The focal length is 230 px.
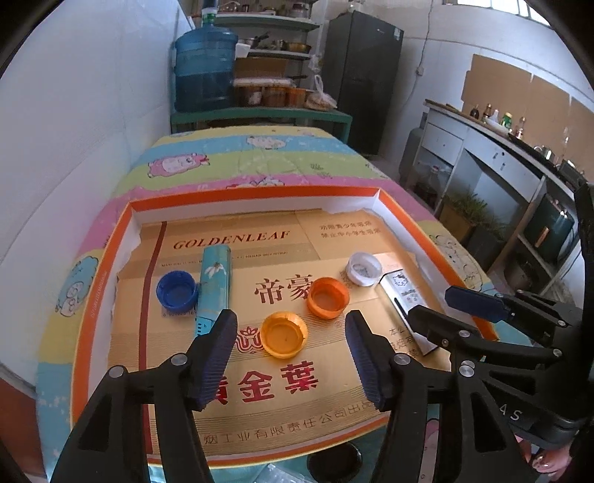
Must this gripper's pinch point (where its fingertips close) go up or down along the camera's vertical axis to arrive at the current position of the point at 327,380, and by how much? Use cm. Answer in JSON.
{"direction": "down", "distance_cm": 4.6}

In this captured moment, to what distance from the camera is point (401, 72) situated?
5.094 ft

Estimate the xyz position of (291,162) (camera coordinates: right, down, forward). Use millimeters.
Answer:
(-2, -164, 388)

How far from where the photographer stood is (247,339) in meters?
0.145

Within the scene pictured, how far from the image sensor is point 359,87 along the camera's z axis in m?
1.575

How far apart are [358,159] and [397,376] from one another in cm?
47.6

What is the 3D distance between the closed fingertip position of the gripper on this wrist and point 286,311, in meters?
0.022

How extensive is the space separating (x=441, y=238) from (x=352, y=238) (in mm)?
150

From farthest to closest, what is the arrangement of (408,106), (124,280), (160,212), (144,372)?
1. (408,106)
2. (160,212)
3. (124,280)
4. (144,372)

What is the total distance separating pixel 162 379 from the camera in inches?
2.38

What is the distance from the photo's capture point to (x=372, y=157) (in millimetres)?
2146

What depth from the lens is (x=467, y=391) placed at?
50 mm

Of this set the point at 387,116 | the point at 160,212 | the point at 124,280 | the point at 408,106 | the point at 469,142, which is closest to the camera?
the point at 124,280

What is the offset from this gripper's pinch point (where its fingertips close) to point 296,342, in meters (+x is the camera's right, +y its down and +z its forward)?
(0.003, 0.023, 0.014)

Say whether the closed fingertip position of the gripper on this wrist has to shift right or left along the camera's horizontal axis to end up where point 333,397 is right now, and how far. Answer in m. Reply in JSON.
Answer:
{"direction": "right", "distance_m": 0.026}

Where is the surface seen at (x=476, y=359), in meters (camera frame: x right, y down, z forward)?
(0.083, 0.047, 0.071)

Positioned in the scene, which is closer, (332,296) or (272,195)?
(332,296)

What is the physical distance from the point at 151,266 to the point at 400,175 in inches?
76.60

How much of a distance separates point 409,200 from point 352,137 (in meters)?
1.926

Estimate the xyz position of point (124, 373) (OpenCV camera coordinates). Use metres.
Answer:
(-0.062, 0.044, 0.059)

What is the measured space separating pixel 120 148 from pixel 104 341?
37.7 centimetres

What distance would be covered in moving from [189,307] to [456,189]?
1503mm

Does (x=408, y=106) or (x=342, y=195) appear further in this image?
(x=408, y=106)

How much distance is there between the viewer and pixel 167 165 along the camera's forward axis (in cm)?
34.9

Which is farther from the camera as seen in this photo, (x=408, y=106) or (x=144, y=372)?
(x=408, y=106)

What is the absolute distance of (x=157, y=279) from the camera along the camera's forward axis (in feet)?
0.539

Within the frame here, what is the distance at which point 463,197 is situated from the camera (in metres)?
1.096
